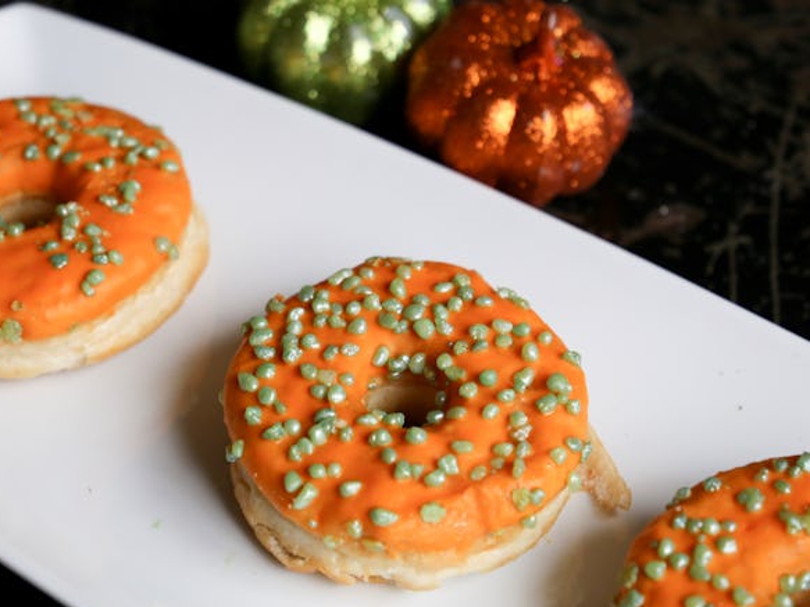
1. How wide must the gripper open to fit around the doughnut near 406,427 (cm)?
around 8.2 cm
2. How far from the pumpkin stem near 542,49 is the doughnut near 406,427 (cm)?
around 12.0 cm
